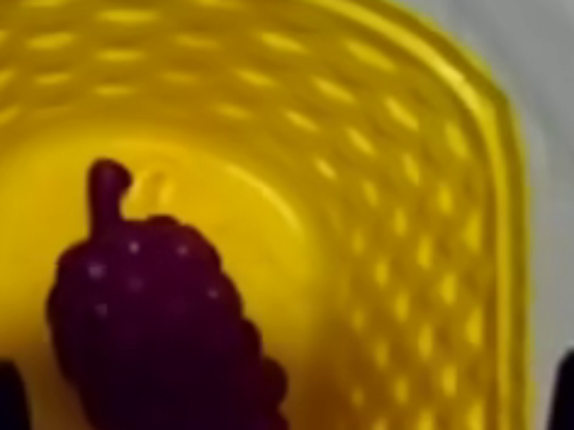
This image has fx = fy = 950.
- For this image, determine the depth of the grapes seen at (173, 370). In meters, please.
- 0.315 meters
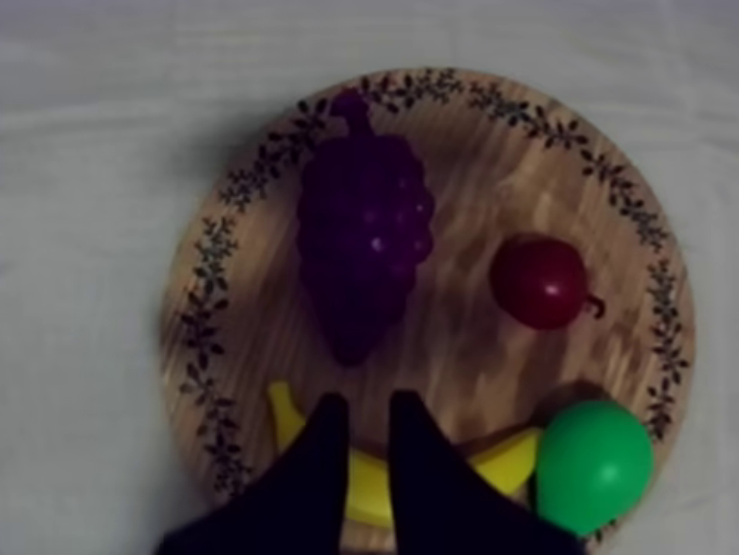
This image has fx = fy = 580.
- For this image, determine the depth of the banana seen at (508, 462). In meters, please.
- 0.287 meters
